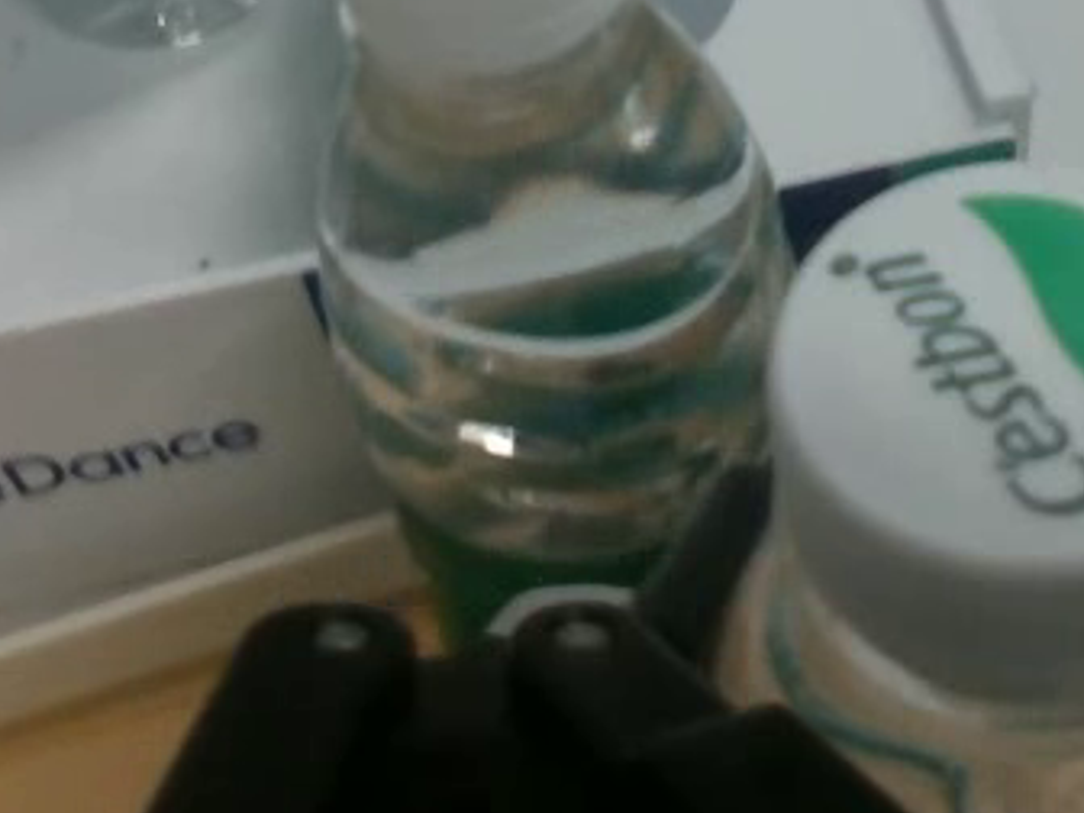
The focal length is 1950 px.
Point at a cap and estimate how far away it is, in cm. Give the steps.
Location: (1027, 372)
Edges: (1027, 169), (1027, 698)
Span in pixels = 698 - 169 = 529 px
Actual span: about 4.0 cm
Depth = focal length * actual span / span in pixels = 1950 * 4.0 / 529 = 14.7 cm
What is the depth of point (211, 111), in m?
0.437
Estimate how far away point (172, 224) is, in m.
0.418
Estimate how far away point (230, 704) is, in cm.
12.5
